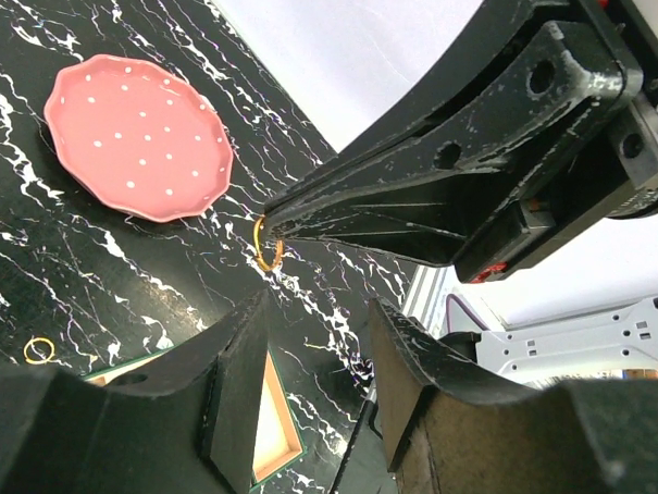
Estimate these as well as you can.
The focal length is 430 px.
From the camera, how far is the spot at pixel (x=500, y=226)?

14.7 centimeters

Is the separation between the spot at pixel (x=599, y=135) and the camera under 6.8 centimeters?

nope

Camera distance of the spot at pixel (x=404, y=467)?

9.2 centimeters

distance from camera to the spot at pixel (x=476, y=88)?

13.1 centimeters

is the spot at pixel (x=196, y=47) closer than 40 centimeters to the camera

nope

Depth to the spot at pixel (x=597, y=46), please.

10.3 centimeters

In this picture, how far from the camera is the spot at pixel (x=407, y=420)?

8.9 centimeters

